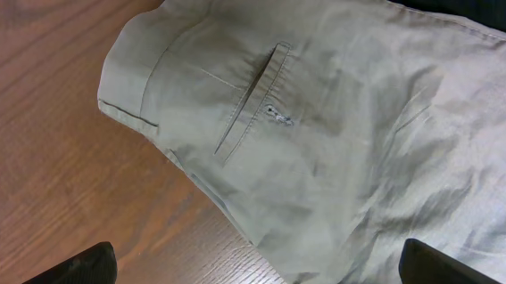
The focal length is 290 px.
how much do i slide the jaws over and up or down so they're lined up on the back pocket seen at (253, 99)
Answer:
0.2cm to the left / 2.2cm up
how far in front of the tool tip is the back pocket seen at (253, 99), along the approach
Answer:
Approximately 14.2cm
